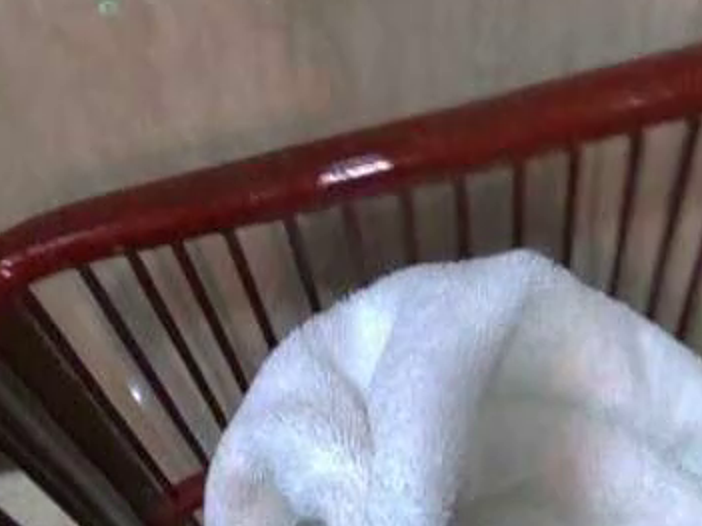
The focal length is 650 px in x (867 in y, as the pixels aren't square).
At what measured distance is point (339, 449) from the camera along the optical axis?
17.6 cm

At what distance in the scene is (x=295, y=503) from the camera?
178 millimetres

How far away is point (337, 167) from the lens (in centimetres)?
20.9

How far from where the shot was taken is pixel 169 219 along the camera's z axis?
214 millimetres

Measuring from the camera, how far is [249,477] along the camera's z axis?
0.608 ft

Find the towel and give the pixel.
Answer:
(571,433)

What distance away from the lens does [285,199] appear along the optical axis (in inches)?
8.24

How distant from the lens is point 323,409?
0.184m

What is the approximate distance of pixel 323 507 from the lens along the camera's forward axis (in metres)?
0.171
